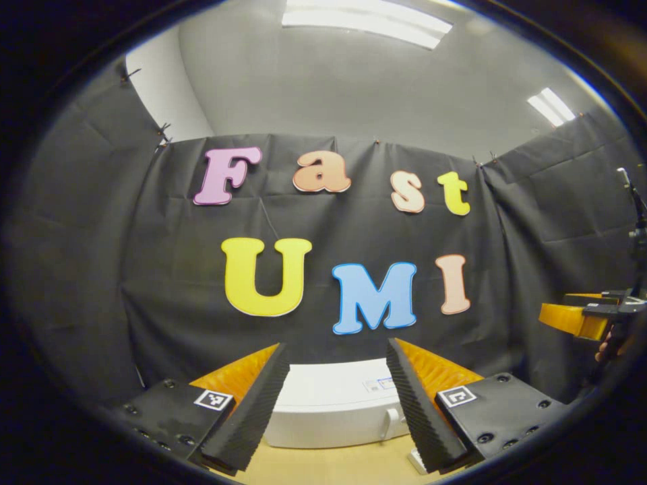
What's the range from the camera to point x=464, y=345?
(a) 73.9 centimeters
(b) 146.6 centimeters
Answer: a
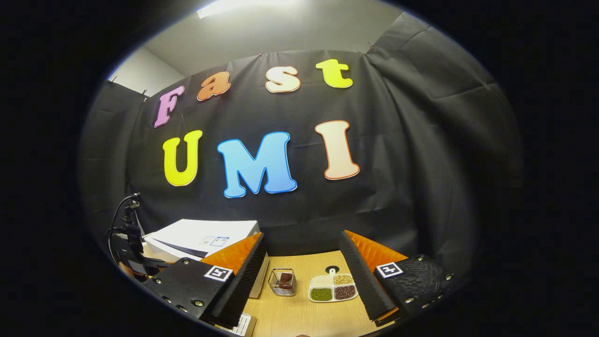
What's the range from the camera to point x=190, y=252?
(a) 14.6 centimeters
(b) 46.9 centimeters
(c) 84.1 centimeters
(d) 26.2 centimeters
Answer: d
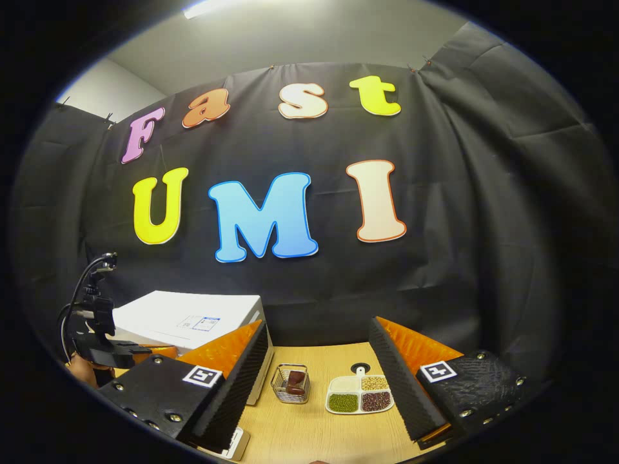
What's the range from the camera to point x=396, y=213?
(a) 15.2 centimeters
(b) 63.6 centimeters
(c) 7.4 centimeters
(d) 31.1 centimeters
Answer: b
